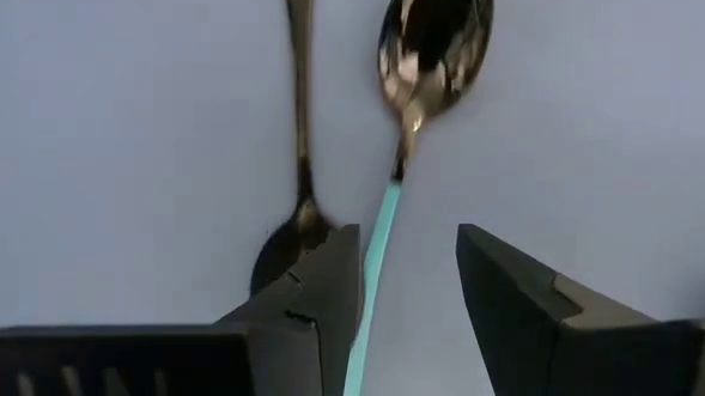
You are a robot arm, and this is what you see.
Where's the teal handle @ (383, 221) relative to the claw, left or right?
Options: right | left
left
